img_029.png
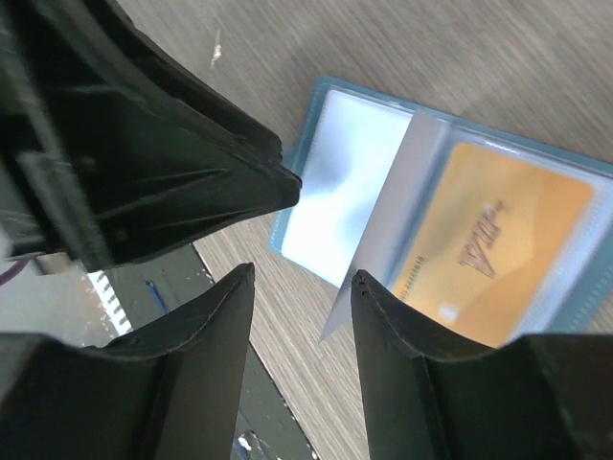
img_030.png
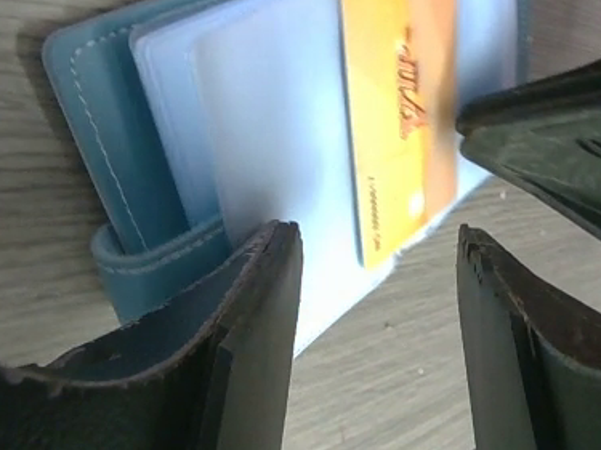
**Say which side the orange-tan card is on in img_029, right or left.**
right

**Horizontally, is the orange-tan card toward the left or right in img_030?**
right

